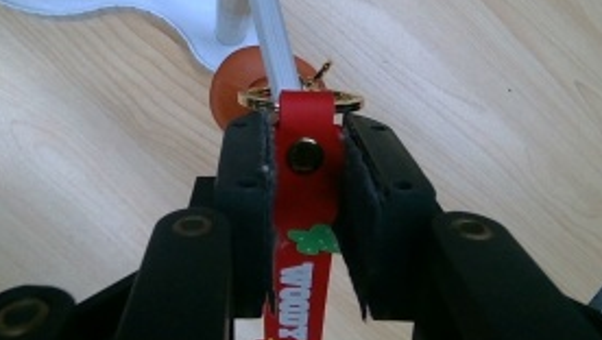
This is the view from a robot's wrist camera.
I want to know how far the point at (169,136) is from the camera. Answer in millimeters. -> 318 mm or so.
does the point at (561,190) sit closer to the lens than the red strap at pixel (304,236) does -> No
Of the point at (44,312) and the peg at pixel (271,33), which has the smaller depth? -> The point at (44,312).
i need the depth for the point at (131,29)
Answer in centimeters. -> Its depth is about 30 cm.
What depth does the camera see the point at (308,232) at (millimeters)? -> Roughly 100 mm.
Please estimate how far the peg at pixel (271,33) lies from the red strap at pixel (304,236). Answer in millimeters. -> I'd say 53 mm.
